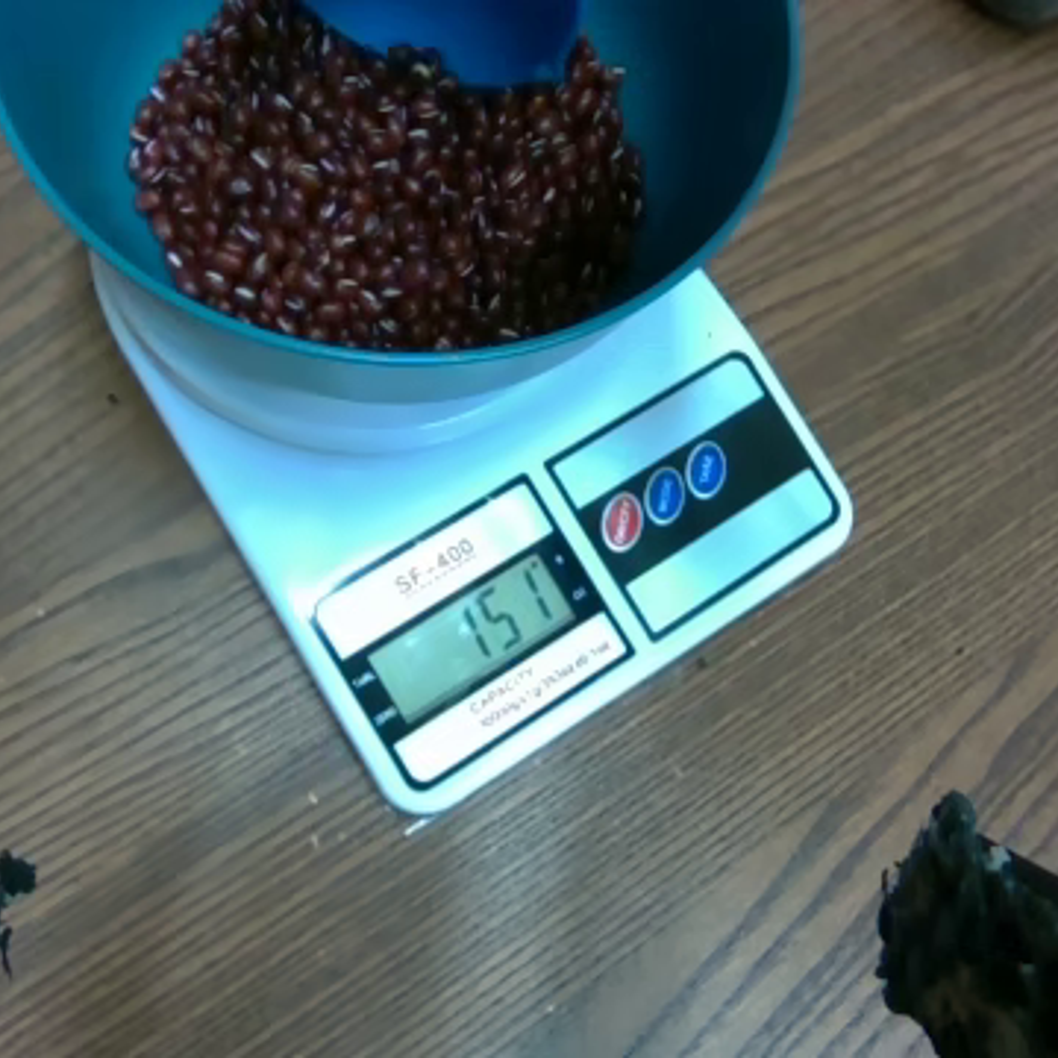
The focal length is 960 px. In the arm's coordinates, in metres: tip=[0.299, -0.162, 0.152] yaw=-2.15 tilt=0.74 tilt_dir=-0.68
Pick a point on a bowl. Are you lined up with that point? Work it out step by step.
Bowl: pixel (69, 54)
Going straight down, the gripper lands at: (401, 832)
Gap right in the image ≈ -0.081 m
Gap up in the image ≈ 0.166 m
Image right, in the arm's axes = (cos(yaw), sin(yaw)) = (cos(-2.15), sin(-2.15)) = (-0.547, -0.837)
Image up, in the arm's axes = (-sin(yaw), cos(yaw)) = (0.837, -0.547)
Move = gap right × image right + gap up × image up = -0.081 × (-0.547, -0.837) + 0.166 × (0.837, -0.547) = (0.183, -0.023) m
Target = tip + move = (0.299, -0.162) + (0.183, -0.023) = (0.482, -0.185) m
Distance to move = √(0.183² + (-0.023)²) = 0.184 m
Lined up (within 0.02 m)? 0.184 ≥ 0.02, so no
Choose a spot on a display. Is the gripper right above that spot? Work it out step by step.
Display: pixel (501, 618)
Going straight down, the gripper lands at: (401, 832)
Gap right in the image ≈ 0.023 m
Gap up in the image ≈ 0.054 m
Image right, in the arm's axes = (cos(yaw), sin(yaw)) = (cos(-2.15), sin(-2.15)) = (-0.547, -0.837)
Image up, in the arm's axes = (-sin(yaw), cos(yaw)) = (0.837, -0.547)
Move = gap right × image right + gap up × image up = 0.023 × (-0.547, -0.837) + 0.054 × (0.837, -0.547) = (0.033, -0.049) m
Target = tip + move = (0.299, -0.162) + (0.033, -0.049) = (0.332, -0.211) m
Distance to move = √(0.033² + (-0.049)²) = 0.059 m
Lined up (within 0.02 m)? 0.059 ≥ 0.02, so no
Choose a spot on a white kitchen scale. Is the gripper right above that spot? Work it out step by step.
White kitchen scale: pixel (559, 518)
Going straight down, the gripper lands at: (401, 832)
Gap right in the image ≈ 0.038 m
Gap up in the image ≈ 0.080 m
Image right, in the arm's axes = (cos(yaw), sin(yaw)) = (cos(-2.15), sin(-2.15)) = (-0.547, -0.837)
Image up, in the arm's axes = (-sin(yaw), cos(yaw)) = (0.837, -0.547)
Move = gap right × image right + gap up × image up = 0.038 × (-0.547, -0.837) + 0.080 × (0.837, -0.547) = (0.046, -0.076) m
Target = tip + move = (0.299, -0.162) + (0.046, -0.076) = (0.345, -0.238) m
Distance to move = √(0.046² + (-0.076)²) = 0.089 m
Lined up (within 0.02 m)? 0.089 ≥ 0.02, so no
